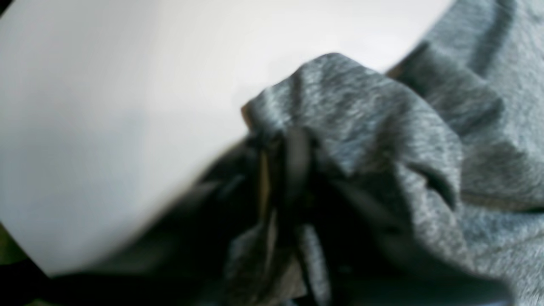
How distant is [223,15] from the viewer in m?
0.14

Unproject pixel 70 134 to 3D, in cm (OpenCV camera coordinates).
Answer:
(-11.4, -1.2, 12.6)

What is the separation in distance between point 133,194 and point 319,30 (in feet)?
0.49

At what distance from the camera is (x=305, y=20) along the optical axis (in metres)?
0.15

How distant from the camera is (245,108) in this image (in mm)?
137

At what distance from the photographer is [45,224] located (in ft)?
0.38

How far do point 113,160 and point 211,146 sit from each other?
0.05 meters

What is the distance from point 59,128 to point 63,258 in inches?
2.72

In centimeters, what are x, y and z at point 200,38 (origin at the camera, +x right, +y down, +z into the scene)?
(-4.7, -7.2, 14.1)

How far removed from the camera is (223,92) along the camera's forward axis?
0.14 m

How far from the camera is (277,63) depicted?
14.4 centimetres

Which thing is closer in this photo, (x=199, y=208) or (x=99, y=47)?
(x=199, y=208)

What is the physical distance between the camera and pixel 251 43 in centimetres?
14.4

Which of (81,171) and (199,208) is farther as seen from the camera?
(81,171)

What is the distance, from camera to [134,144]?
0.423 ft

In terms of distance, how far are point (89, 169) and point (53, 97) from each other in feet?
0.15

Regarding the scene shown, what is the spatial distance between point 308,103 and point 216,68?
0.199ft

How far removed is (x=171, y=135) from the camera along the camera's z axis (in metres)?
0.13

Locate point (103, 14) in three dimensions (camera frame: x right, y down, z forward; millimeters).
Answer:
(-103, -84, 136)

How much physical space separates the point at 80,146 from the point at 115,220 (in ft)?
0.15
